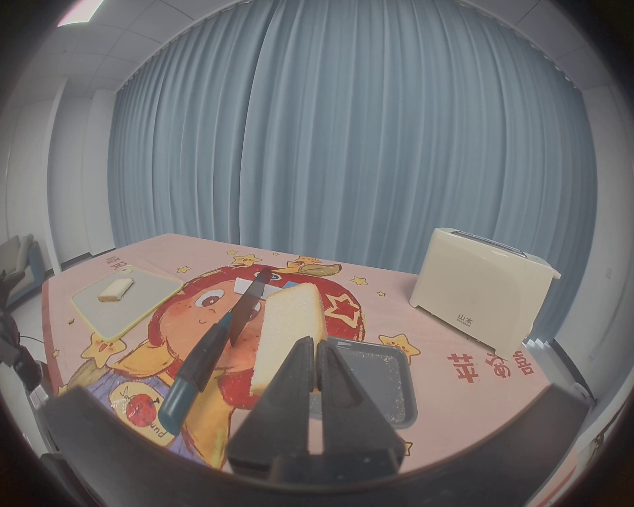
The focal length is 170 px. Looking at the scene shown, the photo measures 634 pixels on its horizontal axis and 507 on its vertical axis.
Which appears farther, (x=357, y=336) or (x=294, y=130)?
(x=294, y=130)

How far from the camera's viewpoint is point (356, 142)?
796mm

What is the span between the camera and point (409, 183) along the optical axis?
79.6cm

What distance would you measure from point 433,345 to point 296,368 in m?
0.254

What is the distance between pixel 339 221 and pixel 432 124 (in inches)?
29.70

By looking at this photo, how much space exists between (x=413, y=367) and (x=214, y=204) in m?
1.350

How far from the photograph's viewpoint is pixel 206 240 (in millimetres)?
581

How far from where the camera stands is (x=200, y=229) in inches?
48.04

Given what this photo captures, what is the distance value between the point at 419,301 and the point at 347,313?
0.146m

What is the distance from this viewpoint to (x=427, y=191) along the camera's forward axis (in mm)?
797

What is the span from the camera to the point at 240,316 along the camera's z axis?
0.200 m

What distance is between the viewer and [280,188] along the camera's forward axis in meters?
0.981

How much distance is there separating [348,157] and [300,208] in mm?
395

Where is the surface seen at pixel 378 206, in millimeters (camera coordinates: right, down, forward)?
(332, -256, 870)

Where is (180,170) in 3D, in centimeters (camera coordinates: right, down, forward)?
(-110.9, -67.9, 108.6)

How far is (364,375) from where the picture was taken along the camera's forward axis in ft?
0.555

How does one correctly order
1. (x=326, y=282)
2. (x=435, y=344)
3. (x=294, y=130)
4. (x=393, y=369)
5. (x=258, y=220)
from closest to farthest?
(x=393, y=369) → (x=435, y=344) → (x=326, y=282) → (x=294, y=130) → (x=258, y=220)

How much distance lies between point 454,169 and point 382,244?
588mm

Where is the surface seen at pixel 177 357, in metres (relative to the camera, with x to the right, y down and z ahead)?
(-0.173, 0.128, 0.156)

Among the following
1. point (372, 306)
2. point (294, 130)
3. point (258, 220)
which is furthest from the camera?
point (258, 220)

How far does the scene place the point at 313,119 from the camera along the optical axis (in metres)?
0.788

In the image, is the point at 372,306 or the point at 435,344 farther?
the point at 372,306

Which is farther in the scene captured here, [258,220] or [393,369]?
[258,220]
